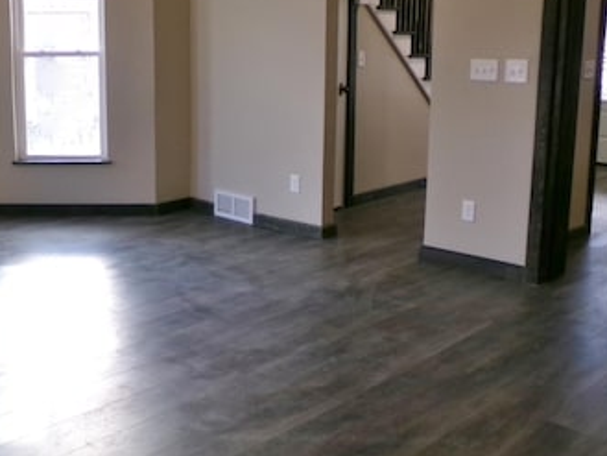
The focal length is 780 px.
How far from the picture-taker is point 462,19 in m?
4.68

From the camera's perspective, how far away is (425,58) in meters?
7.18

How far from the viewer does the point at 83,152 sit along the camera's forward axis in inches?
239

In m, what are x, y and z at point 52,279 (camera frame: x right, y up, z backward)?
(-1.50, -0.31, -4.57)

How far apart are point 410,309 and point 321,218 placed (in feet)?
4.82

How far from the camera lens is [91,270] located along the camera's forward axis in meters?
4.77

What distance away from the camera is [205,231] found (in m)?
5.75

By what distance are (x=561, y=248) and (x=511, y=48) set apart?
1239 mm

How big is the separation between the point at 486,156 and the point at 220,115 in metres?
2.21

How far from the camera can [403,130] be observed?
7.11m

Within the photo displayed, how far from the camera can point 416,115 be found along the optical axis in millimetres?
7231

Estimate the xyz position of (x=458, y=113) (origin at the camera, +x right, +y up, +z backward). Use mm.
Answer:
(933, 701, -4812)

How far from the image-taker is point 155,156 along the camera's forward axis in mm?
6067

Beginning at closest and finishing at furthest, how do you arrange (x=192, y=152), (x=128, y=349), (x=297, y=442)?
(x=297, y=442) → (x=128, y=349) → (x=192, y=152)

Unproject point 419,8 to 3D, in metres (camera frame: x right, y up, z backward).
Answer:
(1.07, 2.04, -7.24)

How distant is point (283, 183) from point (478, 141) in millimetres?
1578

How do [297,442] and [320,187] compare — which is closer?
[297,442]

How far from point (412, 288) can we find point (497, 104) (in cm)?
119

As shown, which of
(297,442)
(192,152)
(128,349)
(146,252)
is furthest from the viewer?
(192,152)

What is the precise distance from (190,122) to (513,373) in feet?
11.7

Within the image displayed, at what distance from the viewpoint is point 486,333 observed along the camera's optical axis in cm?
401

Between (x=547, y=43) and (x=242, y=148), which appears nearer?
(x=547, y=43)

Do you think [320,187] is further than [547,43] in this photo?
Yes
